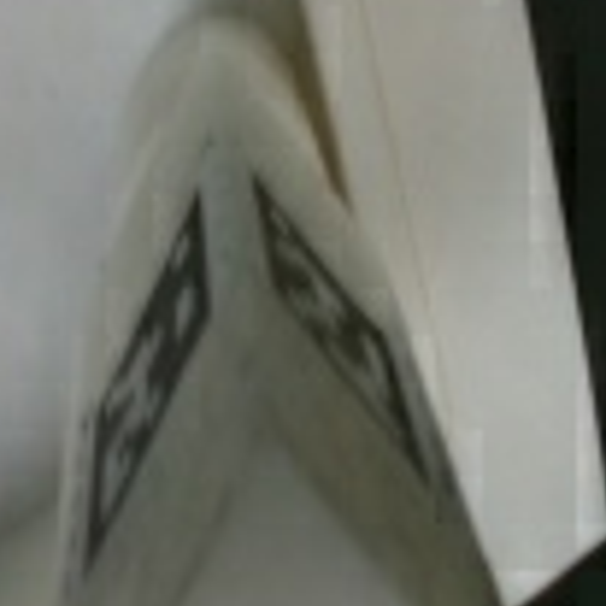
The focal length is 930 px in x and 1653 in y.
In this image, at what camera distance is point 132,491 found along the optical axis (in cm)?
8.6

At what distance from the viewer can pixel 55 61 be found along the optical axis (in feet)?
0.496

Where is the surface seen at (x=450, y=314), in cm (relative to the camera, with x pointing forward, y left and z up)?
(14.0, -2.2, -0.1)

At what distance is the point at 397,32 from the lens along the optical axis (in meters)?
0.130

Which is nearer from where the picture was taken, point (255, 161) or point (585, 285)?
point (255, 161)

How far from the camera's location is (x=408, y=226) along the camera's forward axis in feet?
0.448

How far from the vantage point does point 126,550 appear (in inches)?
3.23

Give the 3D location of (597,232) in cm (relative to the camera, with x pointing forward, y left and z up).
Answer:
(17.4, -5.3, 0.7)

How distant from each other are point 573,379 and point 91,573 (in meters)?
0.084

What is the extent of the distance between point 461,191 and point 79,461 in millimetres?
60

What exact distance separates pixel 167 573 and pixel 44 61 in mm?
93

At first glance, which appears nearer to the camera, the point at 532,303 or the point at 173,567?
the point at 173,567

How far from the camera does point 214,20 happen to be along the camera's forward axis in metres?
0.152

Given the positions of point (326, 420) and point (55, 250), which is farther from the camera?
point (55, 250)

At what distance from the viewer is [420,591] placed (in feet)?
0.239

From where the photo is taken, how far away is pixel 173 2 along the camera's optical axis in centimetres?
15.2

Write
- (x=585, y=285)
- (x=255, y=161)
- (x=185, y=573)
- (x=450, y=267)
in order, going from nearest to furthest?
(x=185, y=573)
(x=255, y=161)
(x=450, y=267)
(x=585, y=285)

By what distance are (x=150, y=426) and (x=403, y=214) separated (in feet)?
0.187

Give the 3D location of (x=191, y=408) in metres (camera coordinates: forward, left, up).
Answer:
(0.080, 0.010, -0.005)

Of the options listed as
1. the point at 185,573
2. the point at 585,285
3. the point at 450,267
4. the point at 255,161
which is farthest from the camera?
the point at 585,285

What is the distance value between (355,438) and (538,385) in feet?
0.234

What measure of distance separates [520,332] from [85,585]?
0.077 m

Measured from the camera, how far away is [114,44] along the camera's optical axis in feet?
0.498
